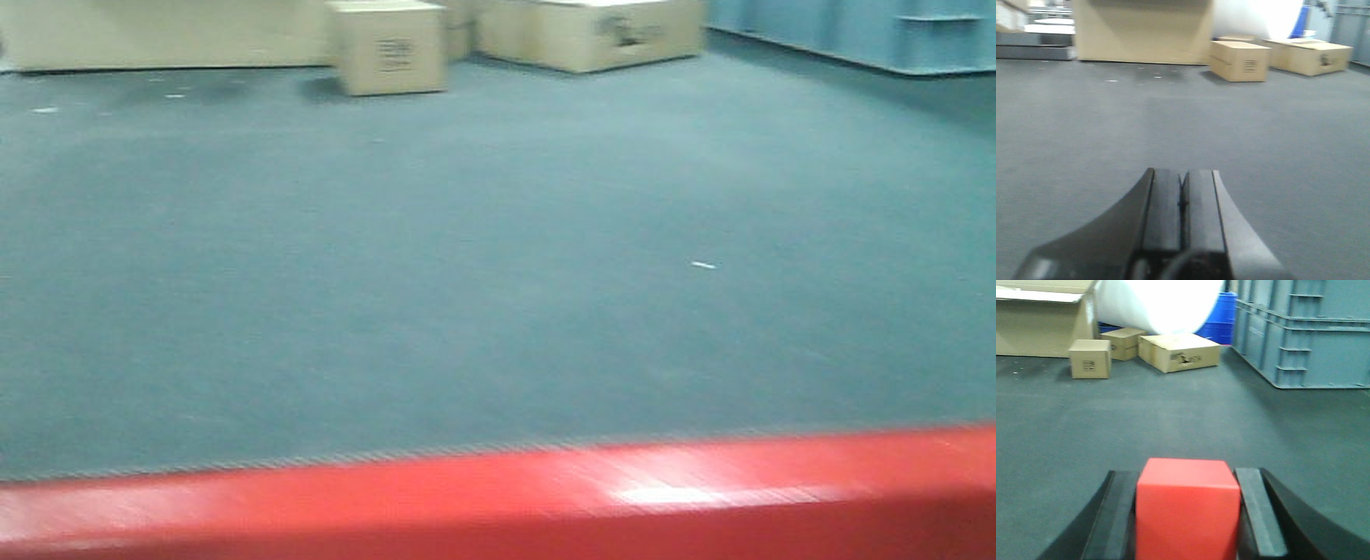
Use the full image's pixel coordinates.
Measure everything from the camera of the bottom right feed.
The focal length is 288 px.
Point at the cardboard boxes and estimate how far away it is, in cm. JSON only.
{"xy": [1090, 357], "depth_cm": 91.7}
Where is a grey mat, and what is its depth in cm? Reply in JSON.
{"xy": [1172, 426], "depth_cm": 69.7}
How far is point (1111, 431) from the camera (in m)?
0.663
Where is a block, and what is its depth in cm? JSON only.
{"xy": [1188, 514], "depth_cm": 9.2}
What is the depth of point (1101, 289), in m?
1.212
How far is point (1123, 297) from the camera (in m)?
1.170
